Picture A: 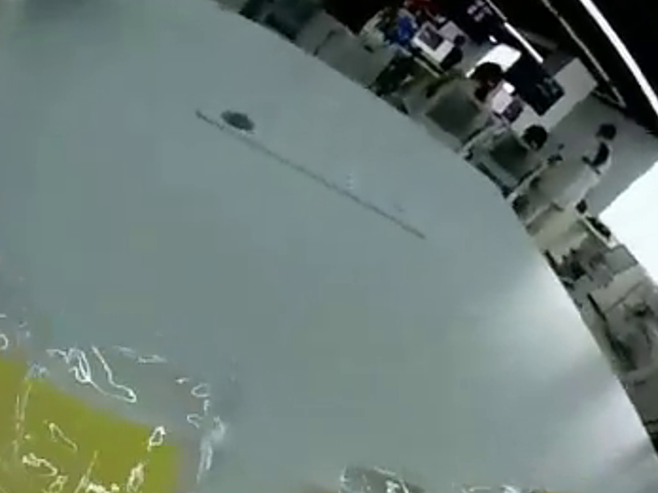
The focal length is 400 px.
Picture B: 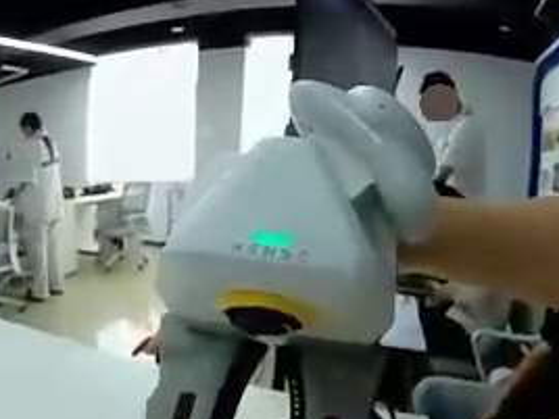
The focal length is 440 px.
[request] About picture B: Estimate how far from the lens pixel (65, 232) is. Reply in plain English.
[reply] Pixel (65, 232) sits about 413.0 centimeters away.
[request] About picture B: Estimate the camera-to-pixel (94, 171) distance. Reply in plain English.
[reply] Approximately 574.7 centimeters.
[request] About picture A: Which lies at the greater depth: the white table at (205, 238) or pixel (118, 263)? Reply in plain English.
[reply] That's the white table at (205, 238).
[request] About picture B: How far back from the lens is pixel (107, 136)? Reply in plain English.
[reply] Close to 566.7 centimeters.
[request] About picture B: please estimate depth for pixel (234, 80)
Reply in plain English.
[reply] It's 528.6 centimeters away.
